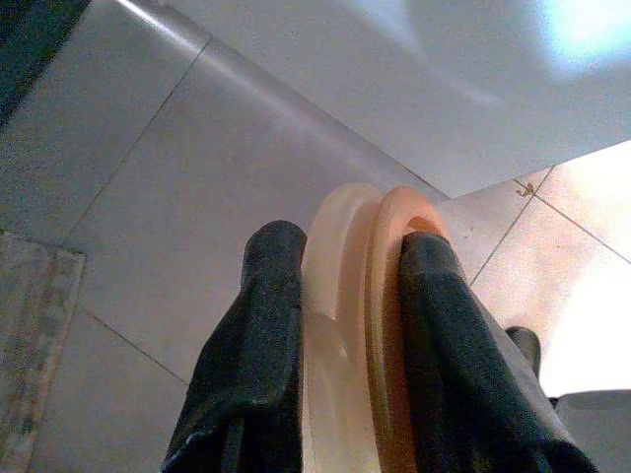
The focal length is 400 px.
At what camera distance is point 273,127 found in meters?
0.67

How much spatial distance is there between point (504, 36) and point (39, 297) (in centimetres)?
75.0

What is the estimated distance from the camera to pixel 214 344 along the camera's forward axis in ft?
0.21

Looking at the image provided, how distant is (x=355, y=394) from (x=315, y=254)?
0.03 metres

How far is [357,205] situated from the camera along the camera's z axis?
0.315ft

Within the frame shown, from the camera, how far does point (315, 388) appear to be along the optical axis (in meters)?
0.07

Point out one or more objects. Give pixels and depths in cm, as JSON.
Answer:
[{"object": "orange plate", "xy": [370, 326], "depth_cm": 7.2}]

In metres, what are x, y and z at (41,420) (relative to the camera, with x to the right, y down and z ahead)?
(-0.456, 0.304, 0.661)

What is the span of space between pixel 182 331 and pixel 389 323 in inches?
25.77

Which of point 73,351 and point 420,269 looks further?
point 73,351

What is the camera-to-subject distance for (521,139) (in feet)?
1.28

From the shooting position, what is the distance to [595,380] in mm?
632

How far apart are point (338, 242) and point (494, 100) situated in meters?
0.34

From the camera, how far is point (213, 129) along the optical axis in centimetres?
67.8

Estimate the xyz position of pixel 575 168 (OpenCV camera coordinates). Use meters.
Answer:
(0.419, -0.109, 0.654)

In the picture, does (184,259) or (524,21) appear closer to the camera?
(524,21)

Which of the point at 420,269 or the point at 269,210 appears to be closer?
the point at 420,269

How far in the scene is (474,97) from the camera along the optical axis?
37.8 cm
